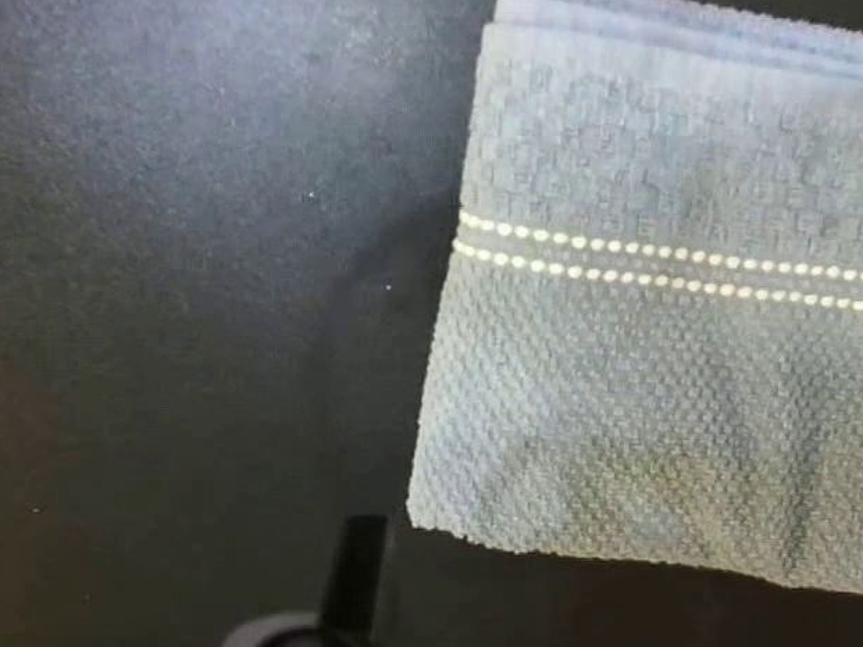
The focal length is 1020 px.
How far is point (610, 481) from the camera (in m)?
0.349
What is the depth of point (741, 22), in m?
0.306
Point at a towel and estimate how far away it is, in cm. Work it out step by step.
Pixel: (817, 227)
Opposite edges: (745, 572), (859, 35)
Apparent size = sqrt((859 - 745)^2 + (572 - 35)^2) = 549 px
Real size ≈ 17.6 cm
Depth = focal length * real size / apparent size = 1020 * 17.6 / 549 = 32.7 cm
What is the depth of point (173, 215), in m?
0.323
